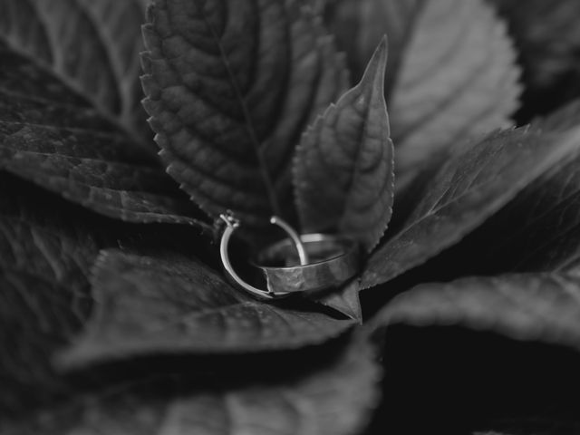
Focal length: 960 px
(1) Does the curled leaf located at (x=350, y=163) measure wider than 2 inches across?
Solution: No.
(2) the leaf located at (x=185, y=313) vs the curled leaf located at (x=350, y=163), which is further away
Tell me briefly.
Solution: Probably the curled leaf.
